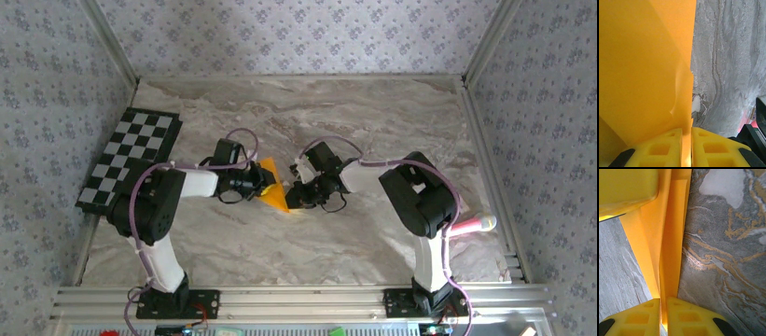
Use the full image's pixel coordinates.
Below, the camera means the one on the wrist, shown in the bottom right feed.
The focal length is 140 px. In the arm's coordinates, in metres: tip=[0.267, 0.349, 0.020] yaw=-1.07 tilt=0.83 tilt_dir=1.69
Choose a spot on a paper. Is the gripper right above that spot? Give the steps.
Paper: at (671, 238)
Where the gripper would land: (669, 301)
Offset right in the picture ≈ 0.009 m
Offset up in the picture ≈ 0.045 m
Picture right, in the arm's axes = (cos(yaw), sin(yaw)) = (cos(-1.07), sin(-1.07)) = (0.480, -0.877)
Picture up, in the arm's axes = (-sin(yaw), cos(yaw)) = (0.877, 0.480)
Move = offset right × picture right + offset up × picture up = 0.009 × (0.480, -0.877) + 0.045 × (0.877, 0.480) = (0.044, 0.014) m
New position = tip + move = (0.267, 0.349) + (0.044, 0.014) = (0.311, 0.363) m
Distance to move = √(0.044² + 0.014²) = 0.046 m
Lined up (within 0.02 m)? 0.046 ≥ 0.02, so no
